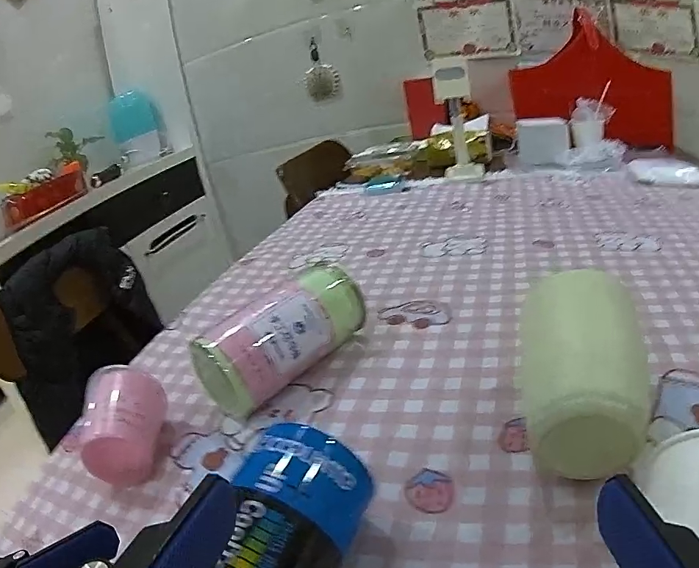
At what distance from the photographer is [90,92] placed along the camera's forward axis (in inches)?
56.11

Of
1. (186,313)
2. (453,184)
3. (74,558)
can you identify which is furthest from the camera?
(453,184)

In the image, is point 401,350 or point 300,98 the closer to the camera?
point 401,350

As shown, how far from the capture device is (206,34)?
136.3 centimetres

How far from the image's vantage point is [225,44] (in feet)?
4.474

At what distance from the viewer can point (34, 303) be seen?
2.690ft

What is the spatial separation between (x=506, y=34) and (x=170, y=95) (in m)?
1.142

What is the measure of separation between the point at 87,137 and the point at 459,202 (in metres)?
1.337

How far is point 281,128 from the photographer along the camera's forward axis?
1.445 m

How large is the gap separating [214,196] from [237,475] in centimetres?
158.8

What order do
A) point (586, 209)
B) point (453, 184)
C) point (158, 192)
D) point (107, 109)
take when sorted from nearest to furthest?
point (586, 209)
point (453, 184)
point (158, 192)
point (107, 109)

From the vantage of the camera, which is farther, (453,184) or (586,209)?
(453,184)

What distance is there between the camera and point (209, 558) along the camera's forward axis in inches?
3.56

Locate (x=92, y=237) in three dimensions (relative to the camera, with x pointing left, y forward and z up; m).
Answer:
(0.621, 0.968, 0.131)

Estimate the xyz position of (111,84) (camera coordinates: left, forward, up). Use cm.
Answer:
(96.8, 151.9, 82.2)

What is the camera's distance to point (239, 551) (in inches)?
5.77

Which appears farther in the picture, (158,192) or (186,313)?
(158,192)

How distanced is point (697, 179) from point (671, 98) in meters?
0.422

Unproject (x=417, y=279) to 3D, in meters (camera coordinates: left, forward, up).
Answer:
(-0.070, 0.472, 0.005)

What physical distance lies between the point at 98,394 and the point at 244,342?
122 mm

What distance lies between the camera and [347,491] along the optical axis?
0.595 ft

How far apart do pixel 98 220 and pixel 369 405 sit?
1.171 meters

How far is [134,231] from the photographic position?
4.241 ft
